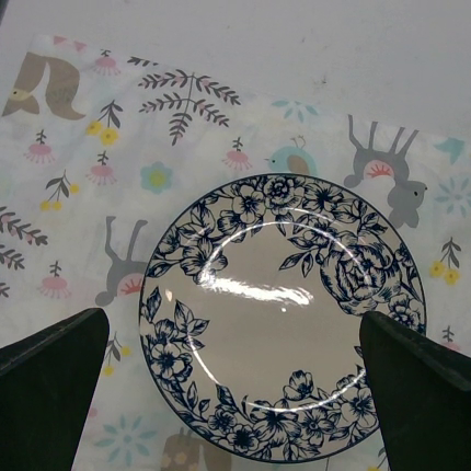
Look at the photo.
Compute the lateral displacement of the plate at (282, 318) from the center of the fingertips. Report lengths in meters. right: 0.030 m
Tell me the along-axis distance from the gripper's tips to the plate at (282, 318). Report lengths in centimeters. approximately 10.1 cm
